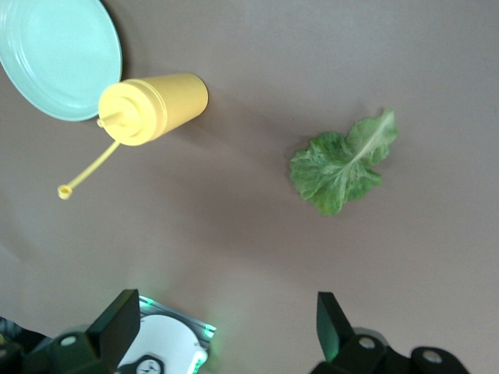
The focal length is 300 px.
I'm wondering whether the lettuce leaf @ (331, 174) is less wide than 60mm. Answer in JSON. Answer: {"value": false}
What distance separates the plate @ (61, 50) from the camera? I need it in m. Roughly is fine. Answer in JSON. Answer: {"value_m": 0.44}
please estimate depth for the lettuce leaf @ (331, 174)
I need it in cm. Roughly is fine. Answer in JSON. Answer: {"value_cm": 43}
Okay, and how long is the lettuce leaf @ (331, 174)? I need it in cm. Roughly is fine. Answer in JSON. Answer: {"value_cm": 15}
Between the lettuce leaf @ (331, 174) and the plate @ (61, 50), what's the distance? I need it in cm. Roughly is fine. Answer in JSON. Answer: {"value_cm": 44}
